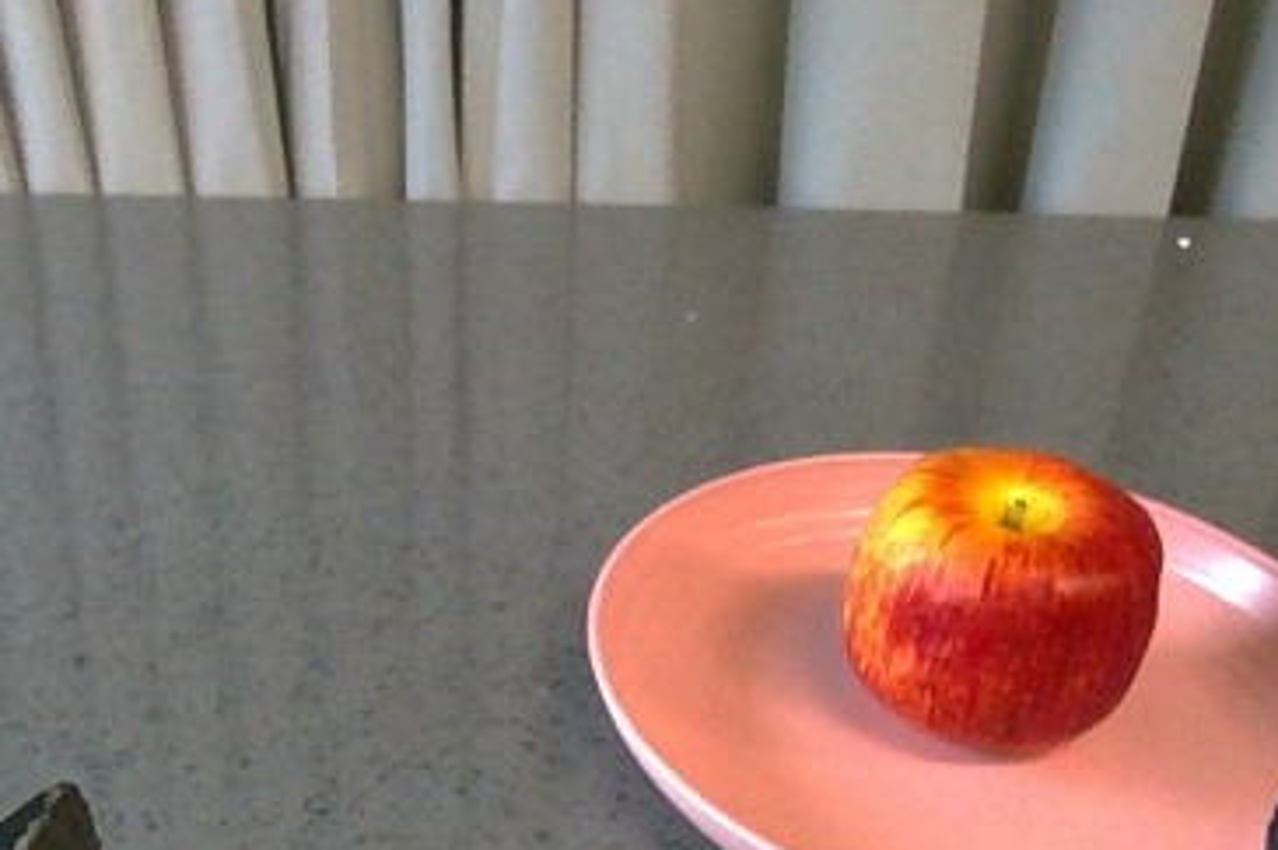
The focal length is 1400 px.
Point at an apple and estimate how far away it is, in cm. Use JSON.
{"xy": [1003, 585], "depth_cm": 30.2}
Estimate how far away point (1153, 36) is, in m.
0.676
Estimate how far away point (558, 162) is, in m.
0.726
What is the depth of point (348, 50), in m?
0.697
